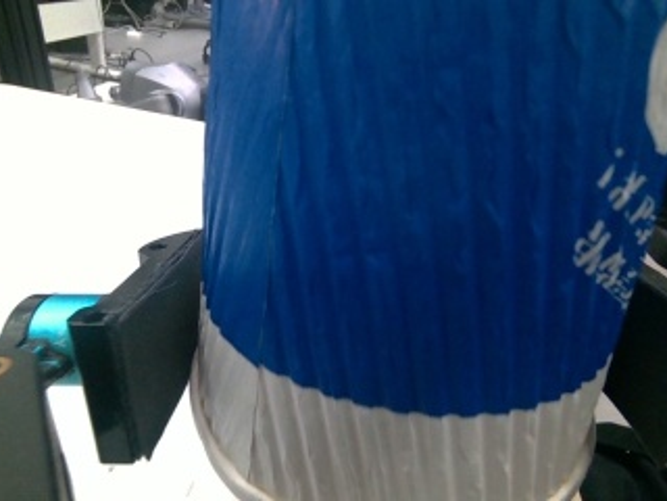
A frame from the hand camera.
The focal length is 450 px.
Measured from the camera, the point at 9,34 is 107 cm away.
The distance from the camera to the point at 465,447 is 7 cm.
The range from the camera to the point at 259,401 is 7 cm.
Between the point at 163,337 and the point at 319,63, the one lying at greater depth is the point at 163,337.
The point at 230,282 and the point at 465,447 sit about 4 cm from each other.
